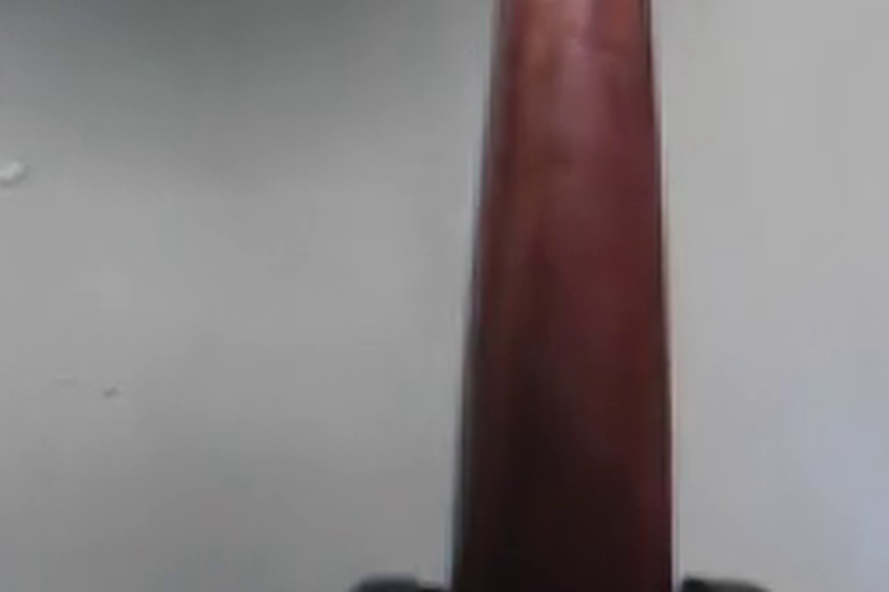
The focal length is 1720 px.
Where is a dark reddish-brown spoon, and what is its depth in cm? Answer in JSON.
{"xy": [565, 422], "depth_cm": 10.8}
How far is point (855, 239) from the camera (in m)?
0.326
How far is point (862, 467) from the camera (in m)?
0.374
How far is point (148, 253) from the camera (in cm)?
23.7
